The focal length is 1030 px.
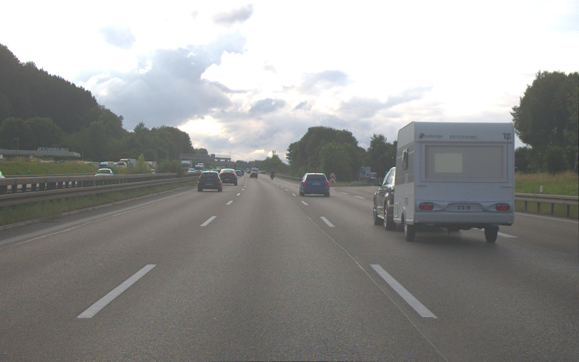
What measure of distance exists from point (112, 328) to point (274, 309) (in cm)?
209

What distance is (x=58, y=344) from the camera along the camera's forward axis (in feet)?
29.5

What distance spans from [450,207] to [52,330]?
10936 mm

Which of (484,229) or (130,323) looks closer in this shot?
(130,323)

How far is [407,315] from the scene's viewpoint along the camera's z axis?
10.9 metres

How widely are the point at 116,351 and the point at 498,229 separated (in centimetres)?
1350

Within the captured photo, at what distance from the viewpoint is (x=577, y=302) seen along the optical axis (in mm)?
12102

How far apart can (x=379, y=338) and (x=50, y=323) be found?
335 cm

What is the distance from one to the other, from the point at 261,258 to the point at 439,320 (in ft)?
25.0

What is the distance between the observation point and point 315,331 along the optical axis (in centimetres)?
991

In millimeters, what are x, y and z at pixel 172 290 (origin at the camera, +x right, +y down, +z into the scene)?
(-1449, 1413, 12970)

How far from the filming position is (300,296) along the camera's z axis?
12.7 m

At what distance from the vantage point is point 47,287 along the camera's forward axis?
13.3 meters

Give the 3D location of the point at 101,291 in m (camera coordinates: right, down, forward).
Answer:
(-2.33, 1.42, 12.92)

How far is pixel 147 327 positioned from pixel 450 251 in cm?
1059

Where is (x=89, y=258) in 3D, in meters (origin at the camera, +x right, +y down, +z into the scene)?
(-3.35, 1.37, 17.45)

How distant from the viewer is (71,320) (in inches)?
411

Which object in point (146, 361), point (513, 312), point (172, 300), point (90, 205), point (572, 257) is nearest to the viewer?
point (146, 361)

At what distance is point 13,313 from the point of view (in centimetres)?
1093

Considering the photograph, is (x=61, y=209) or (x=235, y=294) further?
(x=61, y=209)

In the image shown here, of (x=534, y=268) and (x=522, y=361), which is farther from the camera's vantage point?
(x=534, y=268)

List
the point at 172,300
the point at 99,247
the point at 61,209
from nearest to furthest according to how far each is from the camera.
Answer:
the point at 172,300
the point at 99,247
the point at 61,209

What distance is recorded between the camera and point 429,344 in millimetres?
9053
